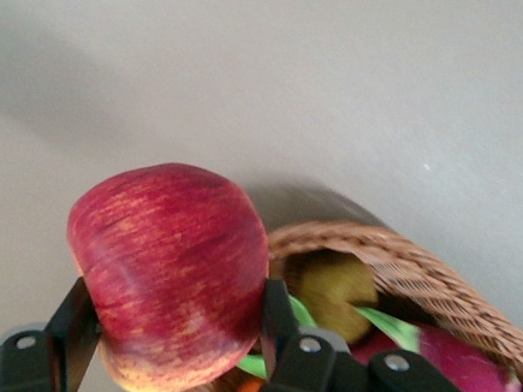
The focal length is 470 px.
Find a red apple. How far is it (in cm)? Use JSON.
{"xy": [166, 237], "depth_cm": 13.2}
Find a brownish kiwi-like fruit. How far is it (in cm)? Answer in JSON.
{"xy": [332, 281], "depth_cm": 33.8}
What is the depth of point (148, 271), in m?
0.128
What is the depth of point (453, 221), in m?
0.379
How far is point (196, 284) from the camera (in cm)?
12.8
